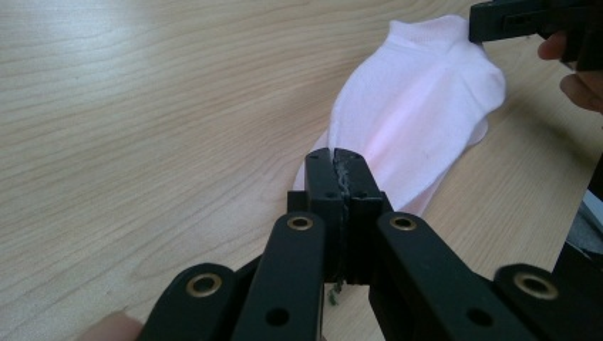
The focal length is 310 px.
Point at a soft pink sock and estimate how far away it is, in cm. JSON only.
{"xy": [420, 95], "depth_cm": 18.4}
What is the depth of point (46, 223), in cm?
10.9
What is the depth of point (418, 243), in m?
0.066
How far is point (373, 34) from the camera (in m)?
0.266
